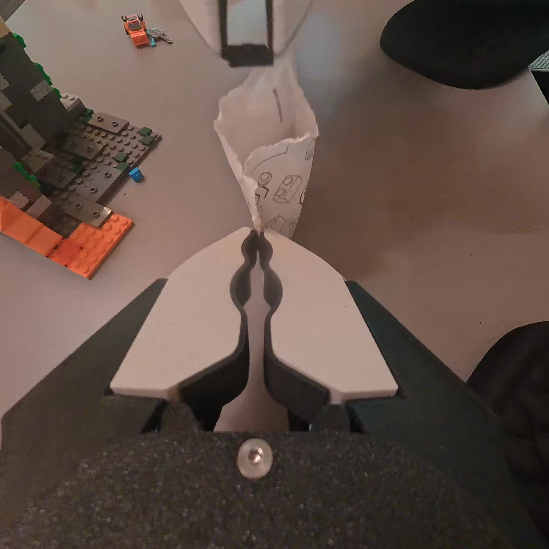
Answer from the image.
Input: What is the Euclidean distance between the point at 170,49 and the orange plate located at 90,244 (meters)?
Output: 0.242 meters.
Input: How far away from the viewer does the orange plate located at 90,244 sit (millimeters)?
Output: 192 millimeters.
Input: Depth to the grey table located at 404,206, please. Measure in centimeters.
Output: 20.8 centimeters.
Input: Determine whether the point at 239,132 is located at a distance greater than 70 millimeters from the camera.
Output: Yes.
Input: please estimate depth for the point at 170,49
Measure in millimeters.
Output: 292 millimeters.
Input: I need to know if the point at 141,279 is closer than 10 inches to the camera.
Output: Yes.
